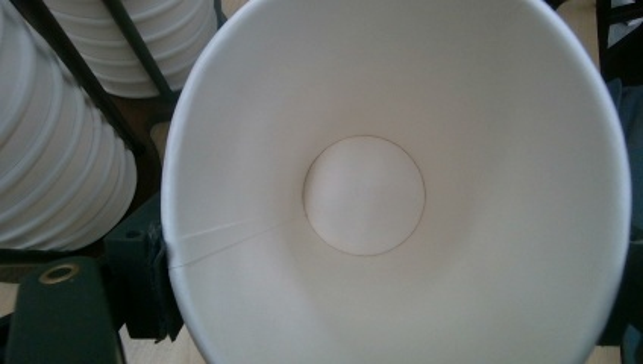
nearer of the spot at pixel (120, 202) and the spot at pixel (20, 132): The spot at pixel (20, 132).
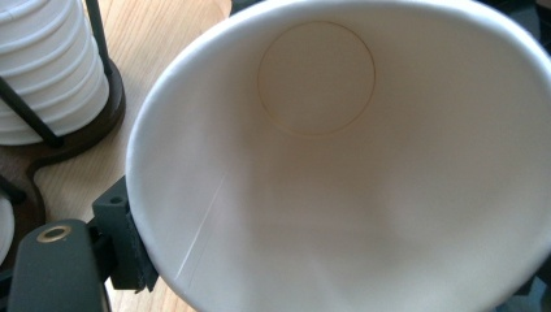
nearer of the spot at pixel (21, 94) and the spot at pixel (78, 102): The spot at pixel (21, 94).
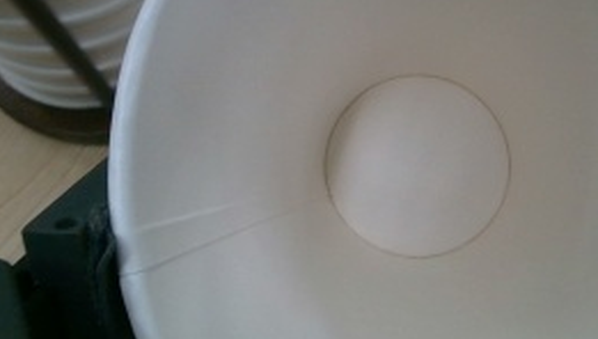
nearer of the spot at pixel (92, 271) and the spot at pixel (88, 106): The spot at pixel (92, 271).
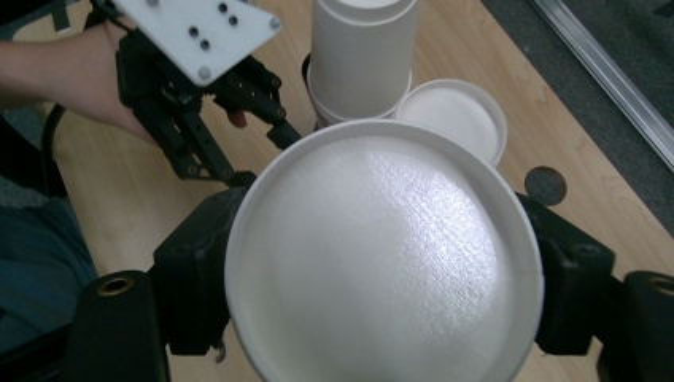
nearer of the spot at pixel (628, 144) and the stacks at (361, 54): The stacks at (361, 54).
